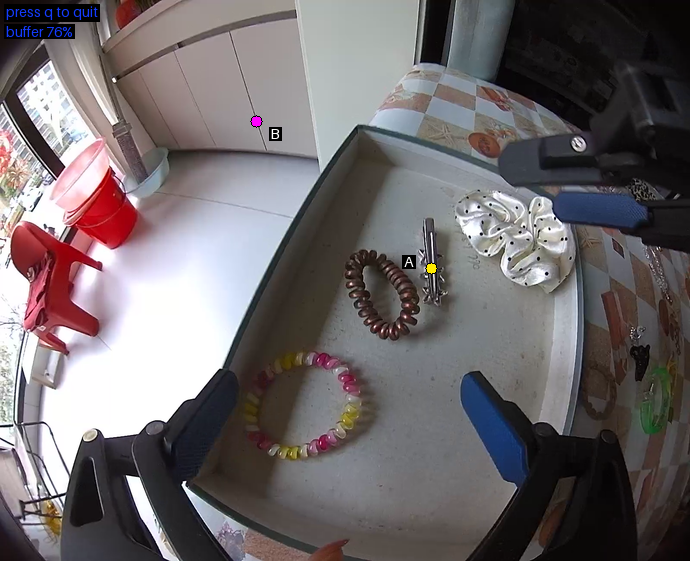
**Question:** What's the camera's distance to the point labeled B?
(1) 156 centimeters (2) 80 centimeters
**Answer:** 2

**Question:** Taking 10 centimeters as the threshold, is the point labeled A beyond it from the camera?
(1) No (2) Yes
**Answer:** 2

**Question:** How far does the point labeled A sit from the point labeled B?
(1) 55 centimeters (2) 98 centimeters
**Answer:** 2

